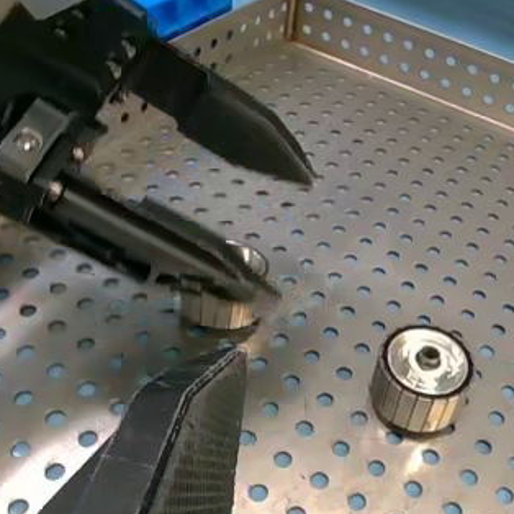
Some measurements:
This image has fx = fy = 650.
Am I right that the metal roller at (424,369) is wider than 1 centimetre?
Yes.
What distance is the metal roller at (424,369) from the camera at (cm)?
About 23.3 centimetres.
